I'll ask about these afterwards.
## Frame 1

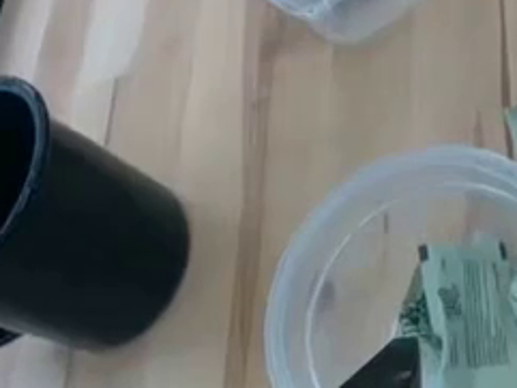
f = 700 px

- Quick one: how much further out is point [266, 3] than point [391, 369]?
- about 29.9 centimetres
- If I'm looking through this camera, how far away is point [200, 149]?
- about 37.0 centimetres
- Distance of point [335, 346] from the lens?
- about 27.5 centimetres
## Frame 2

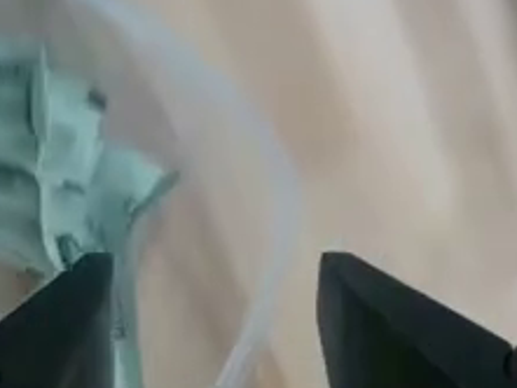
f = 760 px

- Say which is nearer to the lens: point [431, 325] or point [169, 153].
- point [431, 325]
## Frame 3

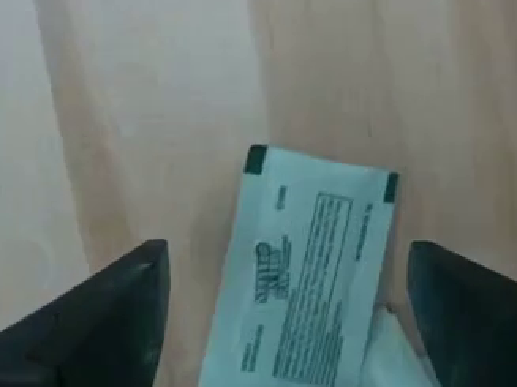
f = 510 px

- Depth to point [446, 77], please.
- about 11.6 centimetres
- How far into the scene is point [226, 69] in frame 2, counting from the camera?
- about 25.4 centimetres
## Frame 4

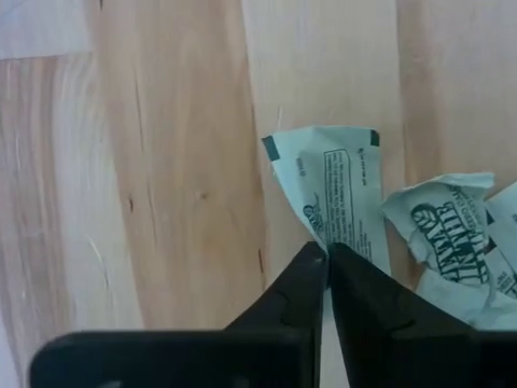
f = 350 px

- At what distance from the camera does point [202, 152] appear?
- about 10.6 centimetres
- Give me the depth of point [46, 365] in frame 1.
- about 37.0 centimetres
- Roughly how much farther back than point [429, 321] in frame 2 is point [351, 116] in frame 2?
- about 21.0 centimetres
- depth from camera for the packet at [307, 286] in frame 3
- about 11.6 centimetres
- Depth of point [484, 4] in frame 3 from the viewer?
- about 11.5 centimetres
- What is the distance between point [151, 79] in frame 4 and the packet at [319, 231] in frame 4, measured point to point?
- about 6.6 centimetres
